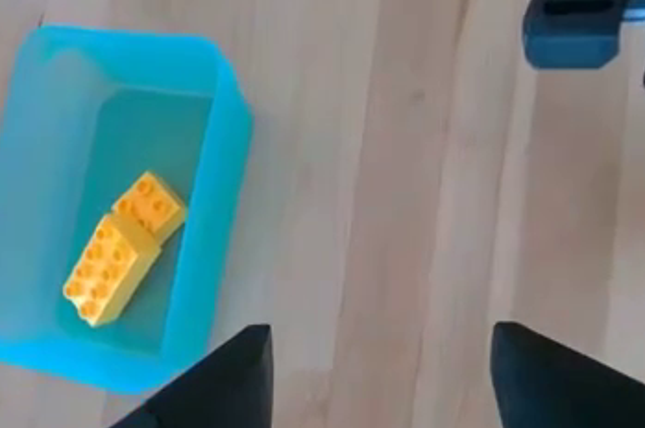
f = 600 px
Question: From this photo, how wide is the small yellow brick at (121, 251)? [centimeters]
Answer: Approximately 3.7 centimeters

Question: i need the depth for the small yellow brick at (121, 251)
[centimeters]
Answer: Approximately 33.8 centimeters

